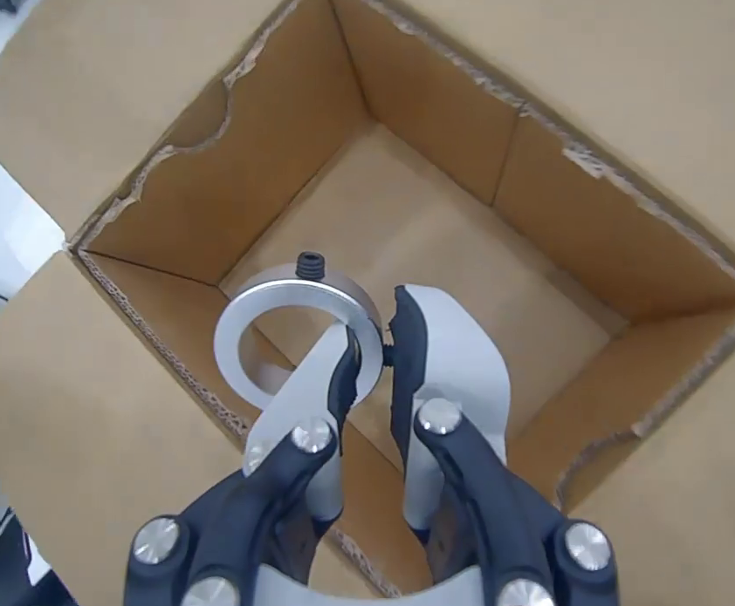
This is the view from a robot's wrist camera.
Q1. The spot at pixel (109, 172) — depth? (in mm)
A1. Approximately 253 mm.

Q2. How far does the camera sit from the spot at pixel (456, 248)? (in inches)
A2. Approximately 14.1 in.

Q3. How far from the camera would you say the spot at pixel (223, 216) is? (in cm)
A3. Approximately 33.7 cm.

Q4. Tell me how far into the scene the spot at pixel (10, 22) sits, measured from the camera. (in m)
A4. Approximately 1.285 m.

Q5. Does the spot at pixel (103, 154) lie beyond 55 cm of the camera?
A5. No.

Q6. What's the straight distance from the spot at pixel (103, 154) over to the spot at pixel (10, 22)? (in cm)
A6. Approximately 163.6 cm.

